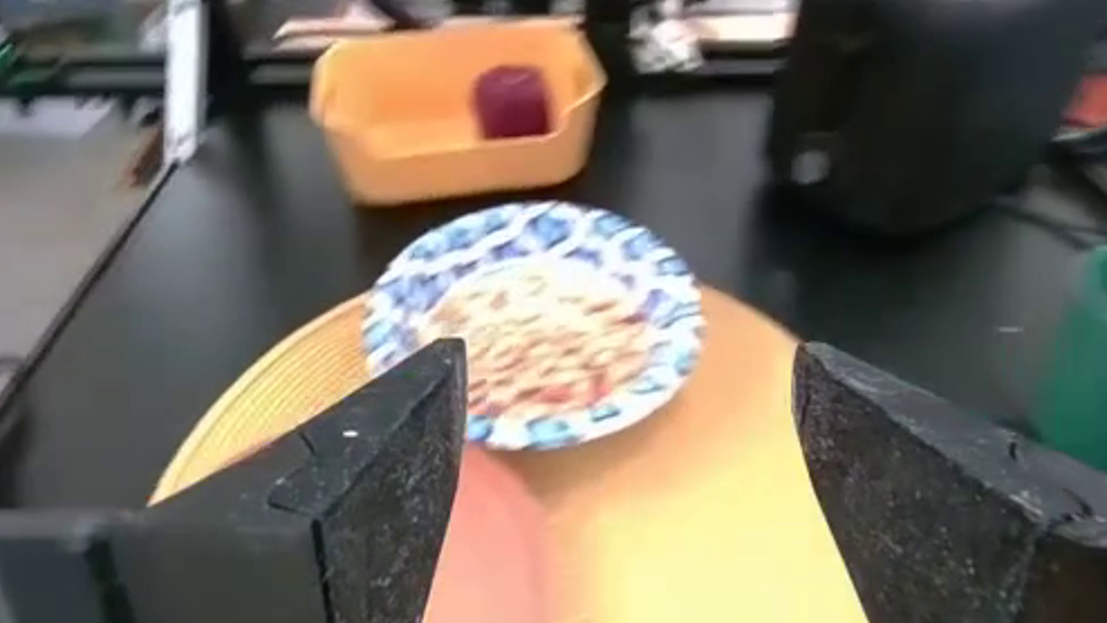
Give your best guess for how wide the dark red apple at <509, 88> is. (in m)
Roughly 0.055 meters
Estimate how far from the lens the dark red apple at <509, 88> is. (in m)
Roughly 0.535 meters
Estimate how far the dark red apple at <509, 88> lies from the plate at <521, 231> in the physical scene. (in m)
Roughly 0.127 meters
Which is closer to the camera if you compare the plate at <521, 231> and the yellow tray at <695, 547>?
The yellow tray
